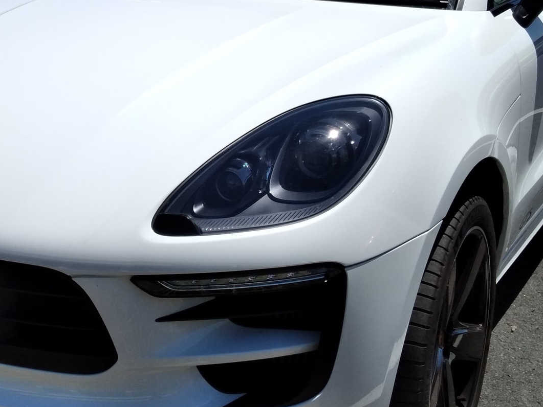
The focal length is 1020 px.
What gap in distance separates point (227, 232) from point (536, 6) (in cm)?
162

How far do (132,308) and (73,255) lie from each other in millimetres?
162

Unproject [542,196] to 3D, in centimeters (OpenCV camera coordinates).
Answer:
(91, -3, 355)

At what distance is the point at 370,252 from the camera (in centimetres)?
218

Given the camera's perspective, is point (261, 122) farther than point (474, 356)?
No

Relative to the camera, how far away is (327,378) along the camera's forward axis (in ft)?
7.18

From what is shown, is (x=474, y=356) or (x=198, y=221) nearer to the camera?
(x=198, y=221)

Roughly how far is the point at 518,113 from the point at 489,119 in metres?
0.33

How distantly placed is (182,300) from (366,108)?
64cm

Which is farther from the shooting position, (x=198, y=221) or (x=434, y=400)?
(x=434, y=400)

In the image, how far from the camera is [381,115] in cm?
236

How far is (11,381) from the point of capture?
7.13 feet

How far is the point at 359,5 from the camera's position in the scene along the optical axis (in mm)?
3050

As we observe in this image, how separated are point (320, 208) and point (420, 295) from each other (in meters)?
0.35

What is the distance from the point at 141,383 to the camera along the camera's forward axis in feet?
7.01

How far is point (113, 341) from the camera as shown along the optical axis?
2113mm

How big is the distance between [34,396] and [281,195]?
26.6 inches

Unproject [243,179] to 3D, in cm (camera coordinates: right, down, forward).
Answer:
(-6, -5, 221)

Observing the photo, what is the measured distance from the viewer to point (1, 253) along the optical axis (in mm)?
2090

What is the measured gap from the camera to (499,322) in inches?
151

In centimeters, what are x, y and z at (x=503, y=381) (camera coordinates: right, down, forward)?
(74, 57, 343)
